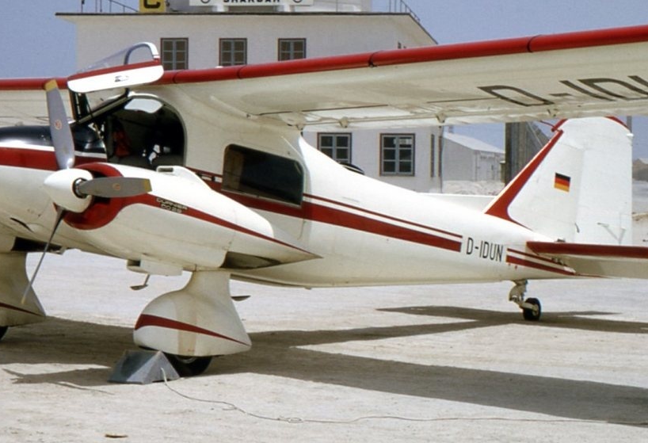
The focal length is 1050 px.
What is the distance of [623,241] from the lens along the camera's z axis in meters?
14.5

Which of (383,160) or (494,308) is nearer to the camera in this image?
(494,308)

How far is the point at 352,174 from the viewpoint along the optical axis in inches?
424

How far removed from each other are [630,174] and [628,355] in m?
5.24

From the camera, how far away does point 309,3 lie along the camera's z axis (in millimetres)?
34876

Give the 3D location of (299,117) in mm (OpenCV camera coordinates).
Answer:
(-239, -987, 10050)

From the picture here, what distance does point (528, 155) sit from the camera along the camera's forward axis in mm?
54522

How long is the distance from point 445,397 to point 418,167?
98.9 ft

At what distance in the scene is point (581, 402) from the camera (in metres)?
7.88

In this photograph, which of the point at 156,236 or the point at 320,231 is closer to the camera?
the point at 156,236

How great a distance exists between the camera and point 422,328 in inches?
496

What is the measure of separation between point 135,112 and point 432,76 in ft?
8.58

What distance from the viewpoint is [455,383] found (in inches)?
341

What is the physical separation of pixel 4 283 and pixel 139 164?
98.3 inches

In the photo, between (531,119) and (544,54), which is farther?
(531,119)

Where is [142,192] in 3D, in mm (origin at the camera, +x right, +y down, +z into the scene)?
(-1420, -230, 8202)

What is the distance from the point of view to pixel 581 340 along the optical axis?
11629mm

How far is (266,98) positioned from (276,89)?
0.24 meters

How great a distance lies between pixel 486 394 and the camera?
8170 mm

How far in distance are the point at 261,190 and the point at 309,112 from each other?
87 cm

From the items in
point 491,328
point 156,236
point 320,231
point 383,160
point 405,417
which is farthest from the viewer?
point 383,160

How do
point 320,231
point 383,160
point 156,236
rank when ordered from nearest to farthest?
point 156,236, point 320,231, point 383,160

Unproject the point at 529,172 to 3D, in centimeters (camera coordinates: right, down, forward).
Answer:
(259, -62, 1340)
